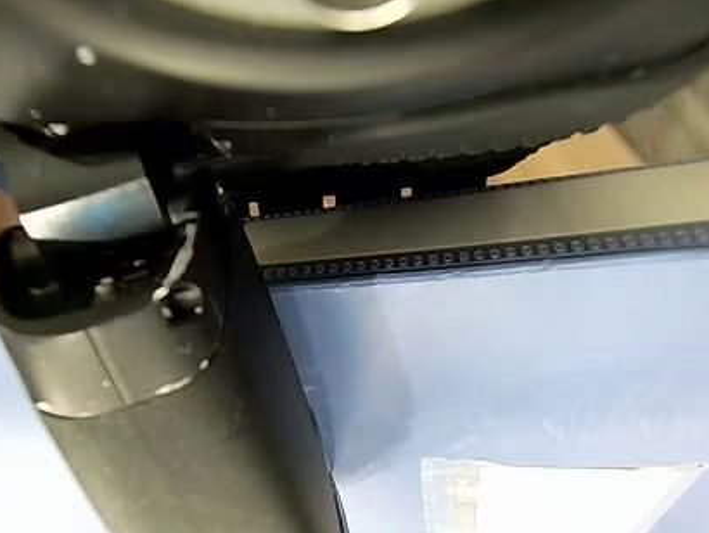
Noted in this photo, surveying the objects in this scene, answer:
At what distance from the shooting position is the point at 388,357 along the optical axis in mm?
84

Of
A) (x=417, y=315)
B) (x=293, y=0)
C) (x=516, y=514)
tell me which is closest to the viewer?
(x=293, y=0)

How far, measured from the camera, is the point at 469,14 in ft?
0.157

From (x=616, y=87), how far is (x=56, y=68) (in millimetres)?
55

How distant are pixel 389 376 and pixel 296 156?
1.62 inches

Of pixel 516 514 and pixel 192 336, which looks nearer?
pixel 192 336

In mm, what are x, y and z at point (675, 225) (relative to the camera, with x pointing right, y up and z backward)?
(49, 6, -89)

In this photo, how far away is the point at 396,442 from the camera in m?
0.096

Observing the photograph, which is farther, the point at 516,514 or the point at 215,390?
the point at 516,514

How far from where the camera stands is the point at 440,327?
83 mm

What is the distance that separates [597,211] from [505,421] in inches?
1.53

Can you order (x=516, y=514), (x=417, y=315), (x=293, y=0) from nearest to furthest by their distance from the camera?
1. (x=293, y=0)
2. (x=417, y=315)
3. (x=516, y=514)

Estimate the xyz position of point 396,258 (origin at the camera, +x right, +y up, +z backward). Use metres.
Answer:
(0.006, 0.001, -0.081)

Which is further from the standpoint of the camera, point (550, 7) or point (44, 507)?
point (44, 507)

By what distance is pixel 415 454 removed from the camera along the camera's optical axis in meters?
0.099

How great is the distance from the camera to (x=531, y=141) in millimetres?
69

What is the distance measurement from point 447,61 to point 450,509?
0.094 metres

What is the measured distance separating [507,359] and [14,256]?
0.242ft

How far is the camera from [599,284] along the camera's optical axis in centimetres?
8.2

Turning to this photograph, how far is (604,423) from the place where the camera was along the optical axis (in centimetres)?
10.1

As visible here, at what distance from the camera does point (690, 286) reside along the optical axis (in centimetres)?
8.5

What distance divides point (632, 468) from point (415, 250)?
70 millimetres

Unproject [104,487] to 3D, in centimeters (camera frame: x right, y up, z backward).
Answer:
(-2.9, -2.5, -5.5)
